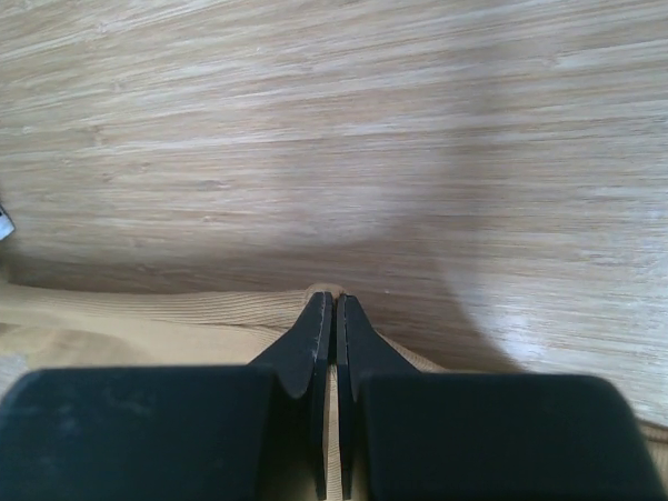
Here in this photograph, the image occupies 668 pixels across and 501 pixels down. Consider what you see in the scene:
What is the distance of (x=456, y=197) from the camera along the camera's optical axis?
170 mm

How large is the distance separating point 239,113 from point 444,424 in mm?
197

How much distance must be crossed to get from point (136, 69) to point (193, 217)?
0.08 m

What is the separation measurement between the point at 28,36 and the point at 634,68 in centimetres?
31.0

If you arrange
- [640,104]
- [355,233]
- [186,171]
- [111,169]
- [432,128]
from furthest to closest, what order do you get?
[111,169] > [186,171] > [355,233] > [432,128] > [640,104]

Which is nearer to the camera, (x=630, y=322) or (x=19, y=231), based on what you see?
(x=630, y=322)

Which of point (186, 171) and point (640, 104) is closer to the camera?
point (640, 104)

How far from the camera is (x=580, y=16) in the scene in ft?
0.45

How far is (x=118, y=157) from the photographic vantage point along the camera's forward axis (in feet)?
0.82

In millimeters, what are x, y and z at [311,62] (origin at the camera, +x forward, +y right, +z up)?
(182, -9, 79)

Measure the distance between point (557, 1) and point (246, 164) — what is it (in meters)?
0.14

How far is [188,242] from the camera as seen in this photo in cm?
24.5

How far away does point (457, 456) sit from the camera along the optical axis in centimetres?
3.1

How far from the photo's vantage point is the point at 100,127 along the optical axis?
251mm

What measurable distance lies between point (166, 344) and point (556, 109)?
229 millimetres

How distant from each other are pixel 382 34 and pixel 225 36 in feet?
0.25

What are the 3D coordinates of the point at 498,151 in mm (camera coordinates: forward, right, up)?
(158, 60, 36)

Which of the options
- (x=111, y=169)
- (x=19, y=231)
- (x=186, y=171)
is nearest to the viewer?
(x=186, y=171)

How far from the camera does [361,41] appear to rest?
17.0 cm

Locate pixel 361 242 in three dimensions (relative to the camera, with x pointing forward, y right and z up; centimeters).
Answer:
(19.4, 1.2, 0.3)

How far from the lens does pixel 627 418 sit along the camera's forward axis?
32 mm

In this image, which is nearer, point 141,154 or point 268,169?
point 268,169

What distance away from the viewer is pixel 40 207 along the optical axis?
0.30m
